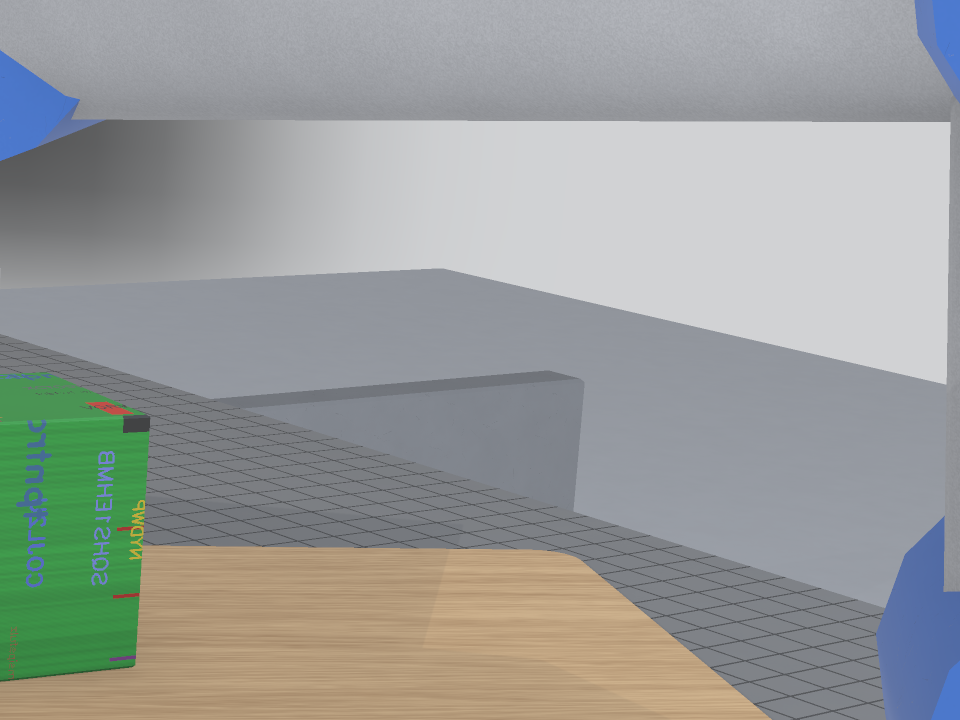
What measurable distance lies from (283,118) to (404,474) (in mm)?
554

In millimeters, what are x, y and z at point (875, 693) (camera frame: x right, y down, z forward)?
(125, 106, 867)

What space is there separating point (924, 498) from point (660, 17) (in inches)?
170.20

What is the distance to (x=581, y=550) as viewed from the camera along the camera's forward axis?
1025 millimetres

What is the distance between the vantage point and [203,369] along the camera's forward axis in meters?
5.415

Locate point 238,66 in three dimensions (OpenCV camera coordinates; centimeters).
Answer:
(-5.0, -6.1, 57.1)

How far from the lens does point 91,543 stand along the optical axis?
809mm

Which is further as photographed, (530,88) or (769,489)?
(769,489)

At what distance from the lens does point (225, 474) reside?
1104mm

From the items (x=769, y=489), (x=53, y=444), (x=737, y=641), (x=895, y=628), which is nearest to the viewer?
(x=895, y=628)

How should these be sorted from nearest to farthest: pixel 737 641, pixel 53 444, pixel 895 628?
pixel 895 628 → pixel 53 444 → pixel 737 641

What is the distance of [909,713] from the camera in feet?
1.573

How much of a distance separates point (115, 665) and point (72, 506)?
5.3 cm

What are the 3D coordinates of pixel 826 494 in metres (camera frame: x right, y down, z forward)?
(0.597, 0.232, 4.719)

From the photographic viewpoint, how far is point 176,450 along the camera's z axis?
1.142 meters

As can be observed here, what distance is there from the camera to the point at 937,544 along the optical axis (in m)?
0.524

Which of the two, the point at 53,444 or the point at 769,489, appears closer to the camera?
the point at 53,444

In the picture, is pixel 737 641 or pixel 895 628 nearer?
pixel 895 628

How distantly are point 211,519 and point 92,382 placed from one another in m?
0.265

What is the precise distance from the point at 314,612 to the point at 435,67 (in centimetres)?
39.3

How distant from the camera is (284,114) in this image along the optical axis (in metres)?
0.583

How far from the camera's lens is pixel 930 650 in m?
0.479

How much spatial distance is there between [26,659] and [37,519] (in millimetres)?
42
